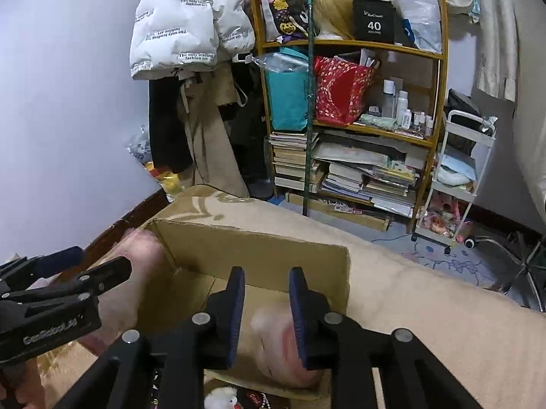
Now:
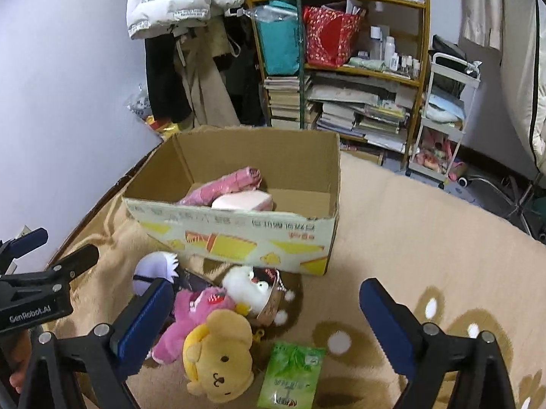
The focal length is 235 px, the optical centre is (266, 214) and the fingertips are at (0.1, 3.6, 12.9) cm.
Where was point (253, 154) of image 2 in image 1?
[247, 257]
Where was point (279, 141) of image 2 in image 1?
[278, 249]
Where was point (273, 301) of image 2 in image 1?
out of view
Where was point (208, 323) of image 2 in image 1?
out of view
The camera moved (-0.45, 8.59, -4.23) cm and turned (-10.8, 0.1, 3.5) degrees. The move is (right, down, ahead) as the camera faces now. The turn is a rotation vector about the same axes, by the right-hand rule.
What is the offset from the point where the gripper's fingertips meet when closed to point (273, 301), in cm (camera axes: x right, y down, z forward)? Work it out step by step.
Match in image 1: out of view, so can't triangulate
Depth by eye ≈ 24.5 cm
Right of the camera ≈ 0.8 cm
Down from the camera ≈ 9.6 cm
Offset = (right, down, depth) − fingertips = (0.8, 9.6, 24.5) − (0.1, 3.6, 12.9) = (0.7, 6.0, 11.6) cm
Between the fingers? no
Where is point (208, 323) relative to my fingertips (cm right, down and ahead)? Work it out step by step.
Match in image 1: out of view, so can't triangulate
Depth by eye ≈ 18.1 cm
Right of the camera ≈ -5.0 cm
Down from the camera ≈ 9.4 cm
Offset = (right, down, depth) − fingertips = (-5.0, 9.4, 18.1) − (0.1, 3.6, 12.9) = (-5.1, 5.8, 5.2) cm
Between the fingers? no
